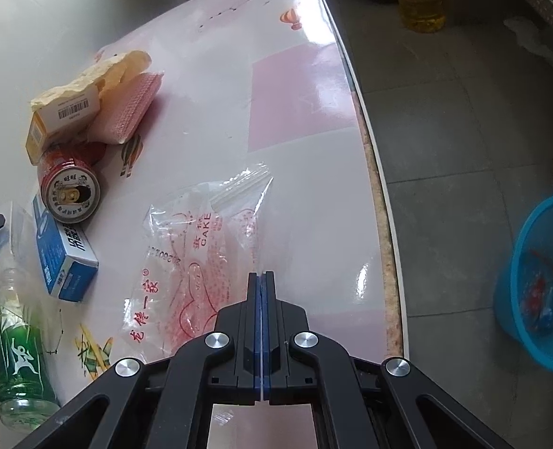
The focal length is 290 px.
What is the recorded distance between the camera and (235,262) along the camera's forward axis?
0.146 metres

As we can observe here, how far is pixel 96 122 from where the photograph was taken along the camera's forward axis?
10.04 inches

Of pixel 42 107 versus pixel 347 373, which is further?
pixel 42 107

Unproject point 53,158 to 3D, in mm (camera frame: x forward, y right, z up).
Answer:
(219, -218, 63)

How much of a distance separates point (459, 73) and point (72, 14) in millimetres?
1077

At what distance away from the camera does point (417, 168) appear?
0.599 meters

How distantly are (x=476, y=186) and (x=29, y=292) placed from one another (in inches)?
31.33

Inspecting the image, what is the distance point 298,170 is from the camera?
0.541ft

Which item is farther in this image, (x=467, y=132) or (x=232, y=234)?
(x=467, y=132)

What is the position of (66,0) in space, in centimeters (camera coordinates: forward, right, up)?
(44.8, -56.0, 60.3)

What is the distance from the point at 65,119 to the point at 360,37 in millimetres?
932

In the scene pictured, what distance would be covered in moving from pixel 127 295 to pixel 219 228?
0.335 ft

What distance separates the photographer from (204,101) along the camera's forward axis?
0.754 ft

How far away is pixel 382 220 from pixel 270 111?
108mm

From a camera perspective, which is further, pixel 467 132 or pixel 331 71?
pixel 467 132

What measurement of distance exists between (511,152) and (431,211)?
0.864 feet

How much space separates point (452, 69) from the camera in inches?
24.62

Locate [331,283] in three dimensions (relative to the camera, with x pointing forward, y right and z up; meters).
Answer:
(0.136, 0.027, -0.028)

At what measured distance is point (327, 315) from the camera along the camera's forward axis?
131 millimetres

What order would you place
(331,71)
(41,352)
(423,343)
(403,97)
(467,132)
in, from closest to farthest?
(331,71), (41,352), (423,343), (467,132), (403,97)

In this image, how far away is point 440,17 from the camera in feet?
2.112

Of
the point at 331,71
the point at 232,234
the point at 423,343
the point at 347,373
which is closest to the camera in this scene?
the point at 347,373

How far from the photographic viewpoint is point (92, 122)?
259mm
